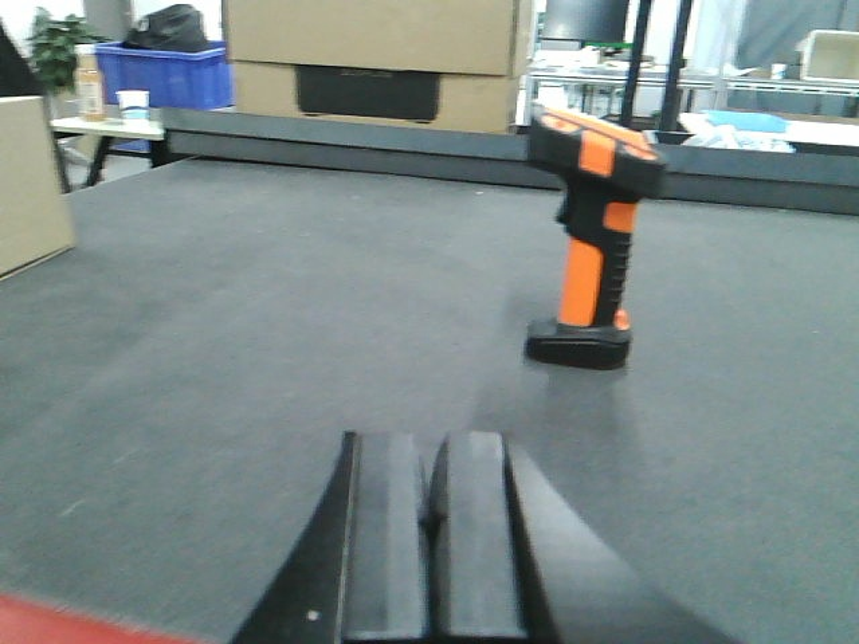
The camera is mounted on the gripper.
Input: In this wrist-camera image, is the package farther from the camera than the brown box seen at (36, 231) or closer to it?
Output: farther
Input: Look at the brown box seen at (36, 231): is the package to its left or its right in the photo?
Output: right
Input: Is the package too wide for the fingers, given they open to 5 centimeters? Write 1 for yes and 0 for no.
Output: 1
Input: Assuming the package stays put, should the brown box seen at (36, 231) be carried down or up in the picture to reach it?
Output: up
